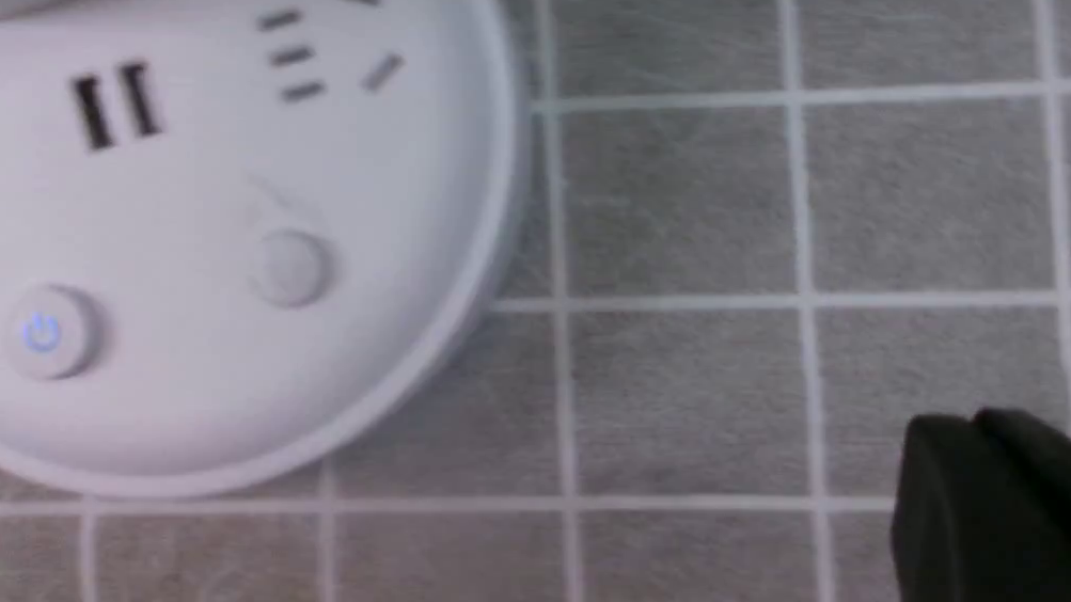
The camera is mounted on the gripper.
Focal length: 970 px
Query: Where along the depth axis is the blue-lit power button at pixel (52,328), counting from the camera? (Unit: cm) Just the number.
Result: 16.5
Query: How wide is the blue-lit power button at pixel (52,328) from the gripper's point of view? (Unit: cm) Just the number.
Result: 1.6
